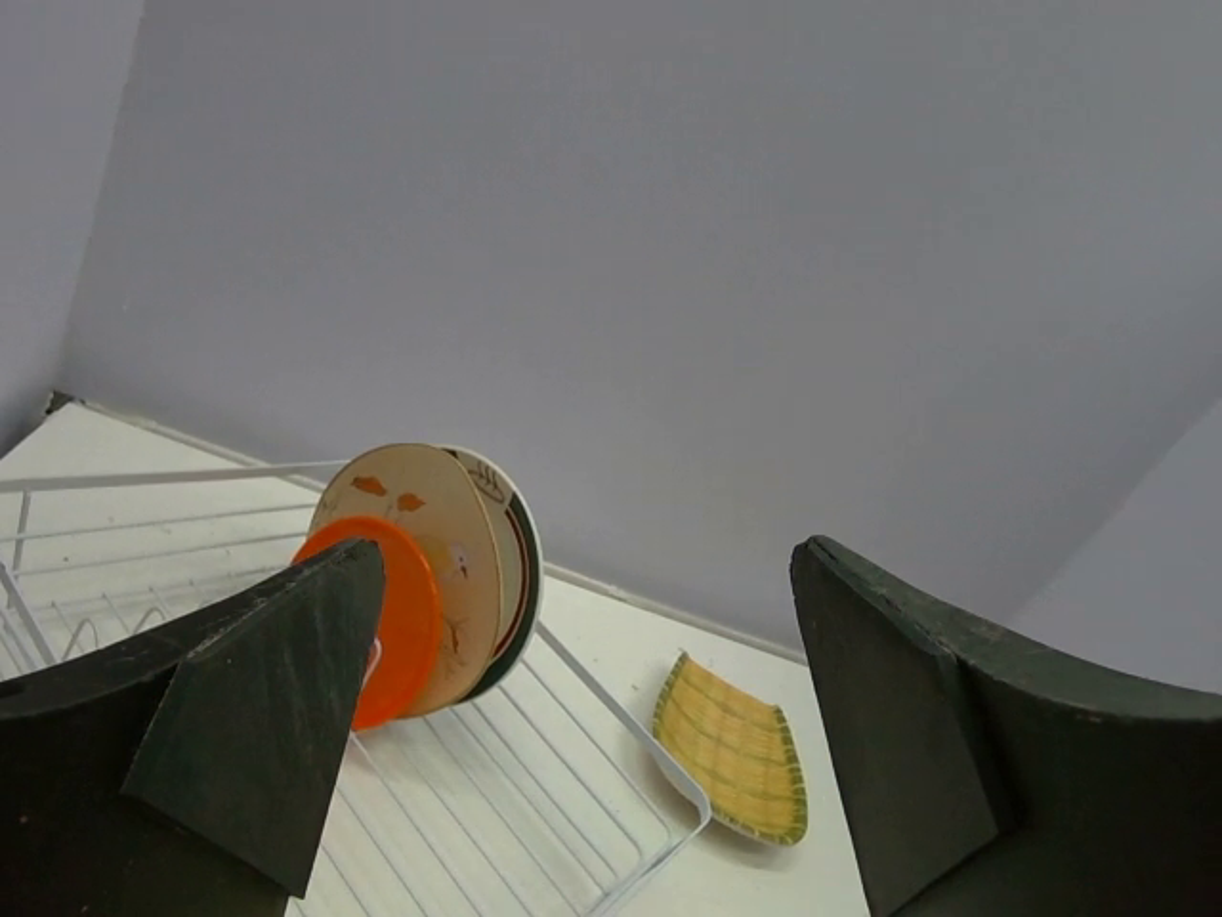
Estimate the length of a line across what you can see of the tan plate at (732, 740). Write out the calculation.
Physical size ≈ 16.8 cm
Edge pixels: (655, 709), (805, 797)
Size in pixels = √((805 − 655)² + (797 − 709)²) = 174 px
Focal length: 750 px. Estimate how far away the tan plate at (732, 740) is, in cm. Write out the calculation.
Depth = focal length × physical size / size in pixels = 750 × 16.8 / 174 = 72.4 cm
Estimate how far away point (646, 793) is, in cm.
64.4
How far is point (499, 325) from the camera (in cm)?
74.1
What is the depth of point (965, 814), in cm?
8.0
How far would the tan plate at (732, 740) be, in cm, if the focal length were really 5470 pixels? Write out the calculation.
Depth = focal length × physical size / size in pixels = 5470 × 16.8 / 174 = 528.1 cm
